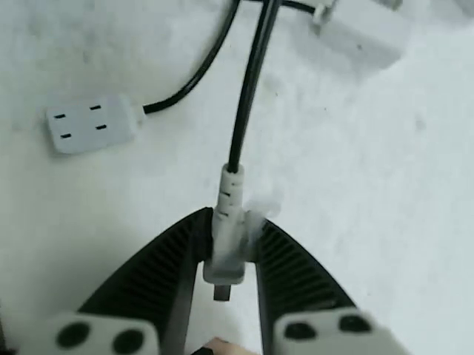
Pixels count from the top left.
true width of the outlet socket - 3.2cm
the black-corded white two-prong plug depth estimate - 12.7cm
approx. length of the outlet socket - 5.9cm
